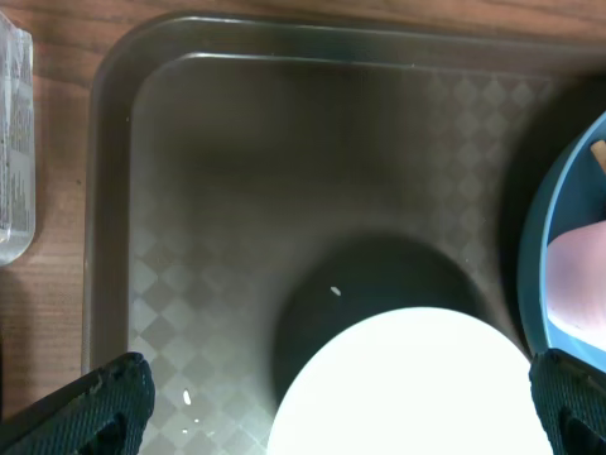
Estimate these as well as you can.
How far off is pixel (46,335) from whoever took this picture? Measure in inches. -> 7.6 in
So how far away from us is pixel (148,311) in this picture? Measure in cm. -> 19.6 cm
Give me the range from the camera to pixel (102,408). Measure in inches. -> 3.4 in
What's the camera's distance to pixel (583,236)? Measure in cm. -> 18.1 cm
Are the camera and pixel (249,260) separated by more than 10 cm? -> Yes
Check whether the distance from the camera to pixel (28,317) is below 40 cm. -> Yes
